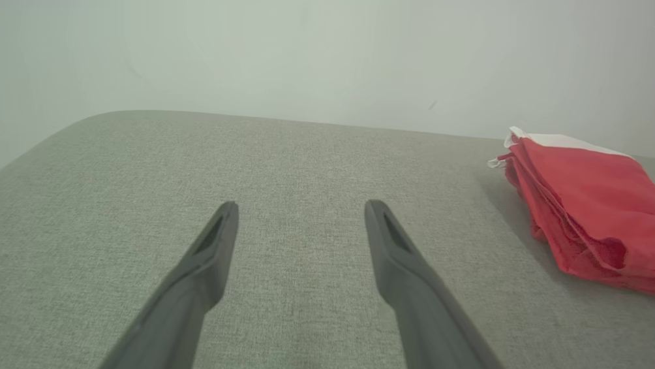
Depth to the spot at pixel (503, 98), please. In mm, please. 668 mm
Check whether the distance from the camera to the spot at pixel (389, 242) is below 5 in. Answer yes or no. yes
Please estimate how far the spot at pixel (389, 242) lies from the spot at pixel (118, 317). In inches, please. 7.2 in
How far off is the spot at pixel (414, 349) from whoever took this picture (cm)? 6.9 cm
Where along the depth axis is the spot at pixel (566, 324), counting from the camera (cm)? 21.7 cm
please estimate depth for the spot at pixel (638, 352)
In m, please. 0.208 m
